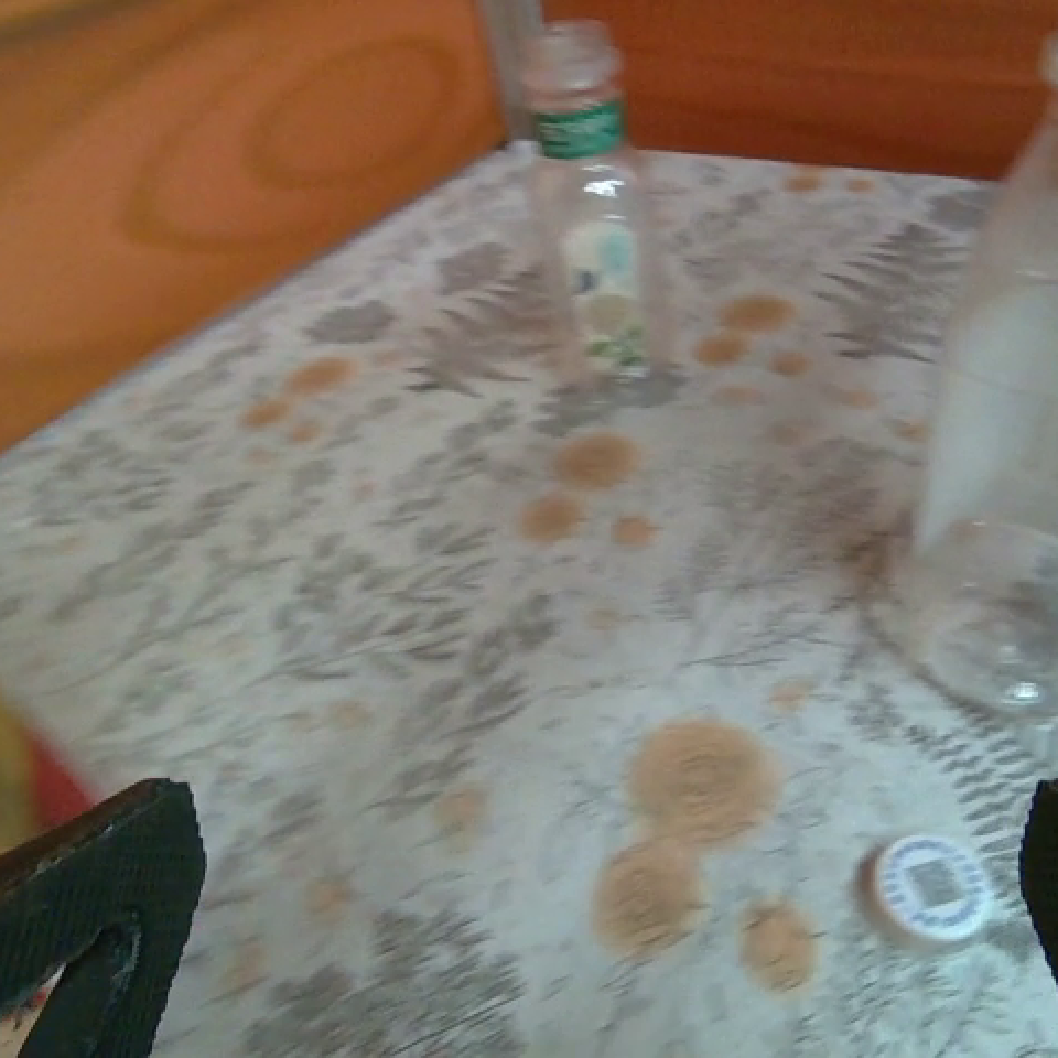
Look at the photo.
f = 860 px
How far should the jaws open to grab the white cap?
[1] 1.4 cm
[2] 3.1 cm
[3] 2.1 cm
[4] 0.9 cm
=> 2
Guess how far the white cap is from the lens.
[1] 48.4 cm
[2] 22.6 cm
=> 2
